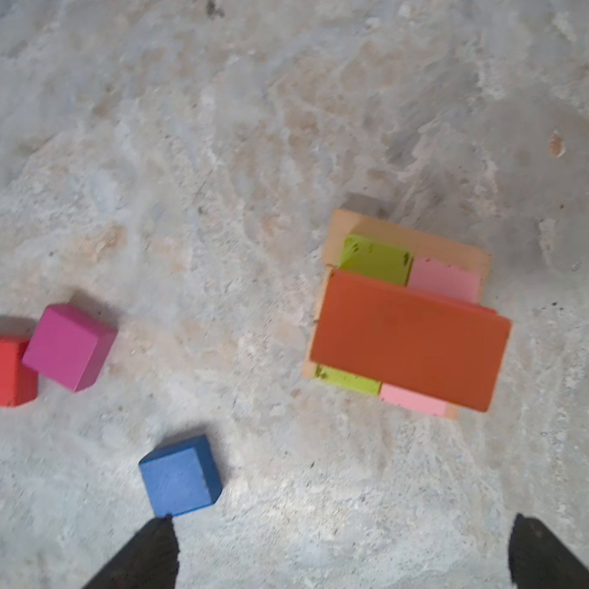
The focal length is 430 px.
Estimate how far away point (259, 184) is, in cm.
21.1
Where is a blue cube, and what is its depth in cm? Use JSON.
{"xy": [182, 480], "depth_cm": 20.7}
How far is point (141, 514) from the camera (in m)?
0.224
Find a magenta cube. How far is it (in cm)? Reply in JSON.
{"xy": [72, 339], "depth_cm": 20.4}
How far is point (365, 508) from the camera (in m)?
0.218
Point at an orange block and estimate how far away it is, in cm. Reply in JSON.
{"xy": [423, 342], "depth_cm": 14.0}
